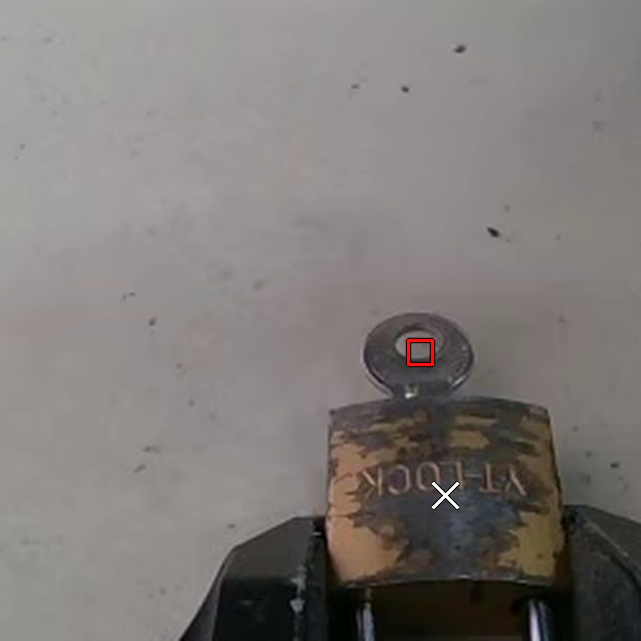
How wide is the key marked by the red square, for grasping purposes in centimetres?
1.2

